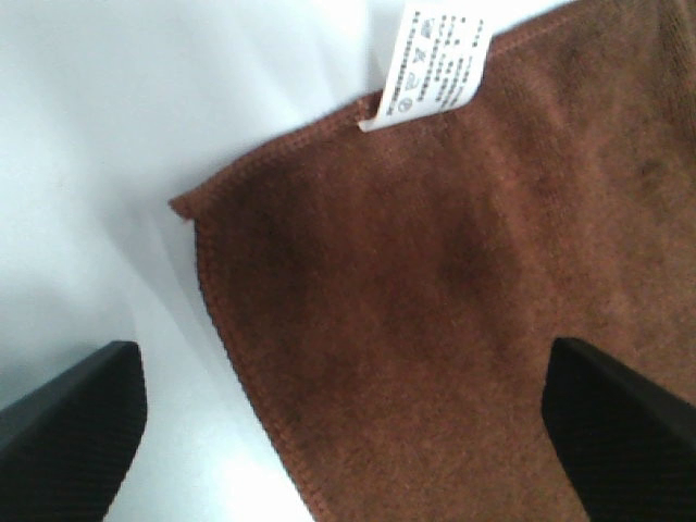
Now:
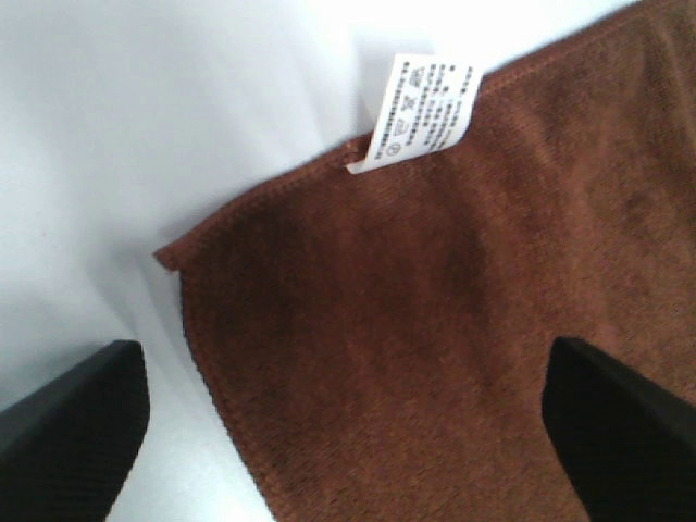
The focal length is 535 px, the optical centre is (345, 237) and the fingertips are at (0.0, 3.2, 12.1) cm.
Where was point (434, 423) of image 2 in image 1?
[446, 387]
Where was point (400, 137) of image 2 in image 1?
[412, 92]
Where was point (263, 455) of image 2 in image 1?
[278, 411]
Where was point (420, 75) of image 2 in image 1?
[431, 26]
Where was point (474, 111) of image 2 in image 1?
[486, 71]
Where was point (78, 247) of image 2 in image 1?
[93, 195]
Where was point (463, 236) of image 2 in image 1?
[475, 198]
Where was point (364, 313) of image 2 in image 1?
[376, 273]
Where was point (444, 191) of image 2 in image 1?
[455, 152]
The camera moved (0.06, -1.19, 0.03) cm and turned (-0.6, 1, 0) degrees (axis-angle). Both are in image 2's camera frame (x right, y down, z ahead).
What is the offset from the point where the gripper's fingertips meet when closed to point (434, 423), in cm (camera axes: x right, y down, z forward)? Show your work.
Match in image 1: (446, 387)
Lens distortion: small
Corrected for the turn = (446, 387) rotated by (0.6, -1, 0) degrees = (436, 381)
Shift in y = 381 − 423 = -42 px
Pixels from centre = 381 − 237 = 144 px
Depth = (focal length × move down − pixels from centre × move ahead) ÷ shift = (535 × (-1.19) − 144 × 0.03) ÷ (-42) = (-636.65 − 4.32) ÷ (-42) = -640.97 ÷ (-42) = 15.3 cm
Right of the camera = (x − centre x) × depth ÷ focal length = (434 − 345) × 15.3 ÷ 535 = 2.5 cm
Down from the camera = (y − centre y) × depth ÷ focal length = (423 − 237) × 15.3 ÷ 535 = 5.3 cm
Offset = (right, down, depth) − fingertips = (2.5, 5.3, 15.3) − (0.0, 3.2, 12.1) = (2.5, 2.1, 3.2) cm
Would the fingertips close on that exact spot? no
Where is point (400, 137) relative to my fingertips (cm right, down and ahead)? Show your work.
Match in image 1: (412, 92)
Lens distortion: small
Corrected for the turn = (412, 92) rotated by (0.6, -1, 0) degrees = (403, 86)
Shift in y = 86 − 137 = -51 px
Pixels from centre = 86 − 237 = -151 px
Depth = (focal length × move down − pixels from centre × move ahead) ÷ shift = (535 × (-1.19) − (-151) × 0.03) ÷ (-51) = (-636.65 − (-4.53)) ÷ (-51) = -632.12 ÷ (-51) = 12.4 cm
Right of the camera = (x − centre x) × depth ÷ focal length = (400 − 345) × 12.4 ÷ 535 = 1.3 cm
Down from the camera = (y − centre y) × depth ÷ focal length = (137 − 237) × 12.4 ÷ 535 = -2.3 cm
Offset = (right, down, depth) − fingertips = (1.3, -2.3, 12.4) − (0.0, 3.2, 12.1) = (1.3, -5.5, 0.3) cm
Would the fingertips close on that exact spot? no
